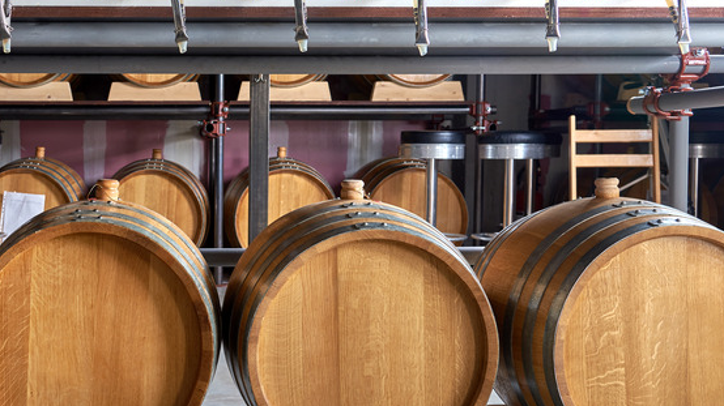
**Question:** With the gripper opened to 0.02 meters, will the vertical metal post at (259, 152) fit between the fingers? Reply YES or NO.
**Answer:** NO

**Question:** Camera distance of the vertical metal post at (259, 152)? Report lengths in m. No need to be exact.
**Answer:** 2.6

